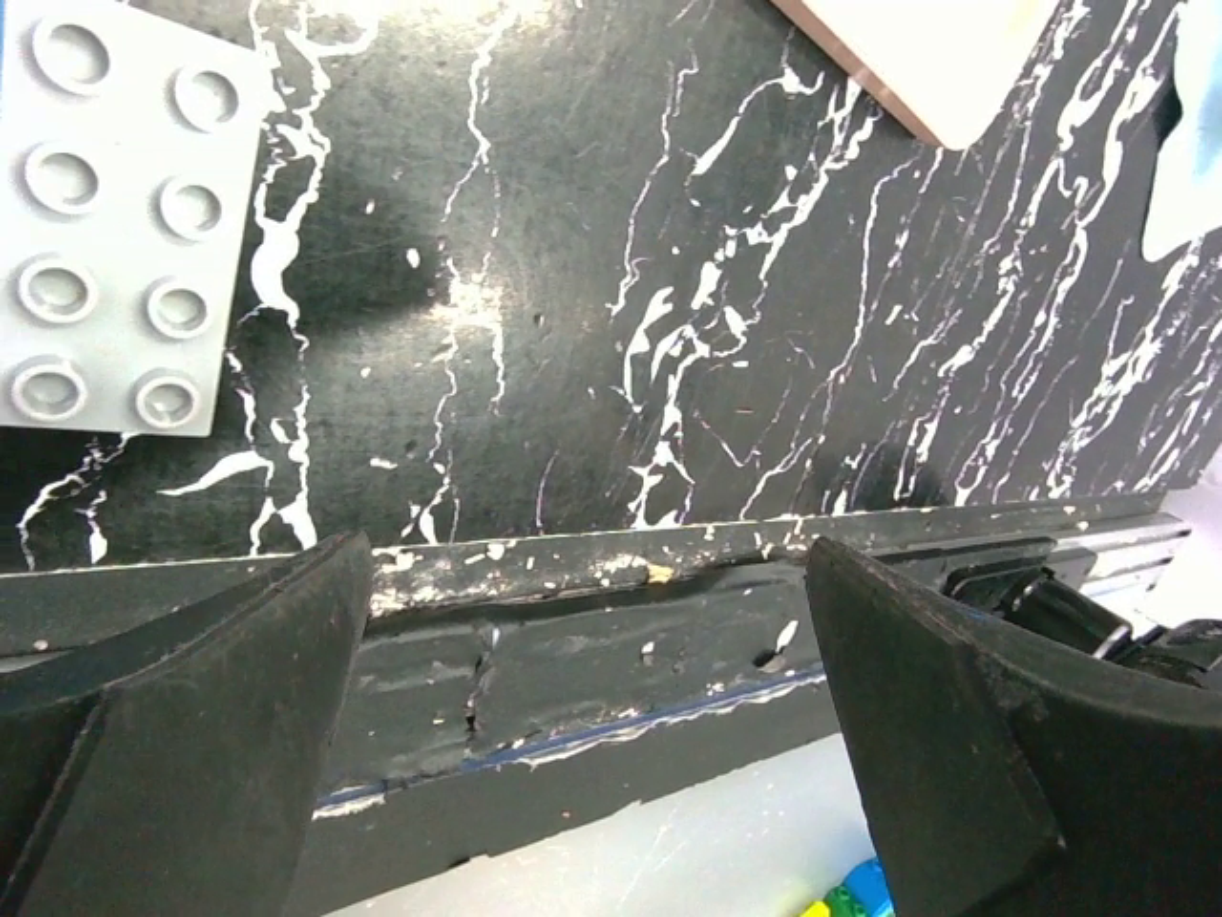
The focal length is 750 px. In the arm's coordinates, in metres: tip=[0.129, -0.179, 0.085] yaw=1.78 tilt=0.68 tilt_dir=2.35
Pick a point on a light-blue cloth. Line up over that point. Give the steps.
Light-blue cloth: pixel (1186, 201)
Where the gripper would land: (439, 419)
Gap right in the image ~ 0.396 m
Gap up in the image ~ 0.022 m
Image right, in the arm's axes = (cos(yaw), sin(yaw)) = (cos(1.78), sin(1.78)) = (-0.208, 0.978)
Image up, in the arm's axes = (-sin(yaw), cos(yaw)) = (-0.978, -0.208)
Move = gap right * image right + gap up * image up = 0.396 * (-0.208, 0.978) + 0.022 * (-0.978, -0.208) = (-0.104, 0.383) m
Goal = tip + move = (0.129, -0.179) + (-0.104, 0.383) = (0.025, 0.204) m
Distance to move = sqrt((-0.104)**2 + 0.383**2) = 0.397 m
Lined up before the move (within 0.02 m)? 0.397 >= 0.02, so no
